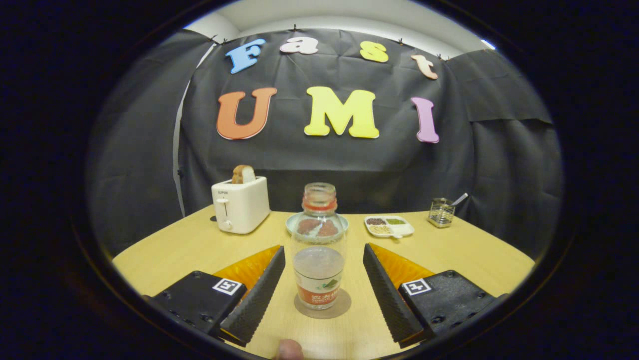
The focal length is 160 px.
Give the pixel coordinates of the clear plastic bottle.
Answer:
(318, 250)

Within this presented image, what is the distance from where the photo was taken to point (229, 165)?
65.3cm

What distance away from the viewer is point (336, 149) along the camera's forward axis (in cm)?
67.4

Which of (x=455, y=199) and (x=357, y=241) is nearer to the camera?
(x=357, y=241)

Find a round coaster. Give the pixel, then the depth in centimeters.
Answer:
(343,306), 18.7 centimeters

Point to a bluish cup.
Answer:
[292,223]

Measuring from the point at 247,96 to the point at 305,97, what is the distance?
290 mm

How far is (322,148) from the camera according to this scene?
2.200 ft

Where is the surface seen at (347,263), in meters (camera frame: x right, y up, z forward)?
(0.052, -0.192, 0.318)

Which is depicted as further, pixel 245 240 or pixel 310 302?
pixel 245 240

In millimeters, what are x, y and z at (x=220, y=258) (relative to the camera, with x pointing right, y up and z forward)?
(-242, -195, 292)

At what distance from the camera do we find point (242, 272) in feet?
0.290

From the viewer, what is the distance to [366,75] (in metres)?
0.666

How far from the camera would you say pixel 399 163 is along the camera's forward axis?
2.309 feet

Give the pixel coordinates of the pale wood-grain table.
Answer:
(449, 250)

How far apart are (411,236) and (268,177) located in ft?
1.956

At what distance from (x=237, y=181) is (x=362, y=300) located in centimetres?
48.1

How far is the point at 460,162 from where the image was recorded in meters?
0.751

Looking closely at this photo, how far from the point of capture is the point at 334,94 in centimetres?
66.0

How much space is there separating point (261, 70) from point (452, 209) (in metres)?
1.149

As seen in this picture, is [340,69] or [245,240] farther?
[340,69]
